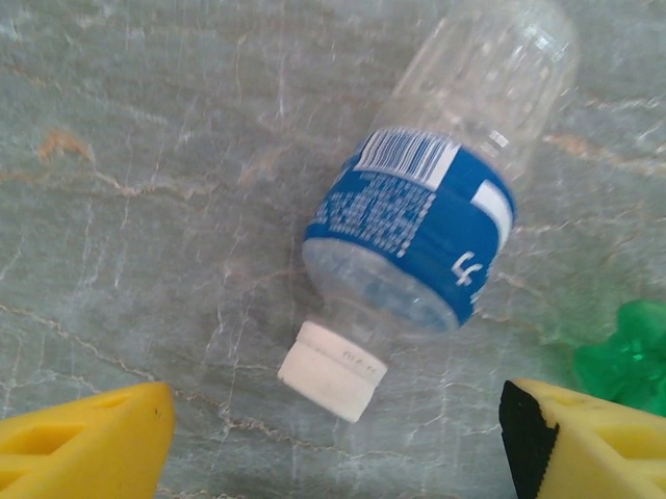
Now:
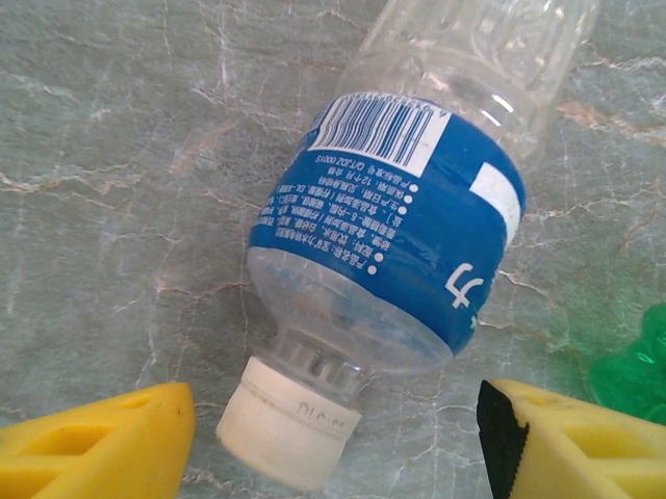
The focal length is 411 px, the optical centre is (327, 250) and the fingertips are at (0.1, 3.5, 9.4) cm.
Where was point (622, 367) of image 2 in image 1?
[601, 355]
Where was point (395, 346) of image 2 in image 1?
[415, 314]
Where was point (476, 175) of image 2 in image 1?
[477, 189]
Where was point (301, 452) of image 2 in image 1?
[344, 387]
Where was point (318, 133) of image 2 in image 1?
[361, 156]
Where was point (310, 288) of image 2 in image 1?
[355, 267]
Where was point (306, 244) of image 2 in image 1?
[353, 236]
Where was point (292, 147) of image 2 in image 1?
[333, 166]
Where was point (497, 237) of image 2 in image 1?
[492, 235]
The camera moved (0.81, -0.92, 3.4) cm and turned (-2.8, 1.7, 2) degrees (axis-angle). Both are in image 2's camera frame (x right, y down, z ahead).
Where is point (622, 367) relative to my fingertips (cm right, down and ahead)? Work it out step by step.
Same point in image 1: (601, 355)
Lens distortion: small
Corrected for the turn = (601, 355) rotated by (2.8, -1.7, -2) degrees = (584, 323)
Shift in y = 323 - 367 = -44 px
Pixels from centre = 323 - 250 = 73 px
Depth = (focal length * move down - pixels from centre * move ahead) / shift = (411 * (-0.92) - 73 * 3.4) / (-44) = (-378.12 - 248.2) / (-44) = -626.32 / (-44) = 14.2 cm
Right of the camera = (x - centre x) * depth / focal length = (622 - 327) * 14.2 / 411 = 10.2 cm
Down from the camera = (y - centre y) * depth / focal length = (367 - 250) * 14.2 / 411 = 4.0 cm
From the fingertips = (right, down, depth) - fingertips = (10.2, 4.0, 14.2) - (0.1, 3.5, 9.4) = (10.1, 0.5, 4.8) cm
Would the fingertips close on that exact spot? no
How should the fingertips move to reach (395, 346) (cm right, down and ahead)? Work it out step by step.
Same point in image 1: (415, 314)
Lens distortion: small
Corrected for the turn = (415, 314) rotated by (2.8, -1.7, -2) degrees = (404, 290)
Shift in y = 290 - 346 = -56 px
Pixels from centre = 290 - 250 = 40 px
Depth = (focal length * move down - pixels from centre * move ahead) / shift = (411 * (-0.92) - 40 * 3.4) / (-56) = (-378.12 - 136) / (-56) = -514.12 / (-56) = 9.2 cm
Right of the camera = (x - centre x) * depth / focal length = (395 - 327) * 9.2 / 411 = 1.5 cm
Down from the camera = (y - centre y) * depth / focal length = (346 - 250) * 9.2 / 411 = 2.1 cm
From the fingertips = (right, down, depth) - fingertips = (1.5, 2.1, 9.2) - (0.1, 3.5, 9.4) = (1.4, -1.4, -0.2) cm
Would the fingertips close on that exact spot? maybe
